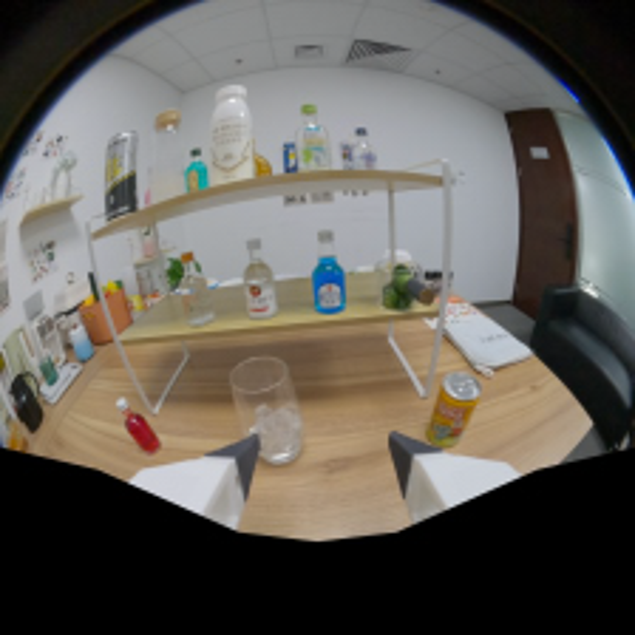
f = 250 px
From where the camera is, is pixel (426, 338) the more distant one compared to the orange-yellow drink can near (454, 409)? True or false?
=> True
Not the pixel distance, the real one: how far is the red label near (256, 279) from the small red bottle near (137, 426)?
=> 10.6 inches
What's the distance from my viewpoint to the red label near (256, 279)?
=> 11.1 inches
Looking at this photo, what's the depth of the blue bottle near (330, 284)?
=> 11.4 inches
In this picture, how far from the camera is the wooden table near (355, 474)?
=> 10.2 inches
What's the distance to the small red bottle near (137, 426) from the camera position?
=> 9.9 inches
Find the distance between pixel (296, 321) and the camera.
=> 11.6 inches
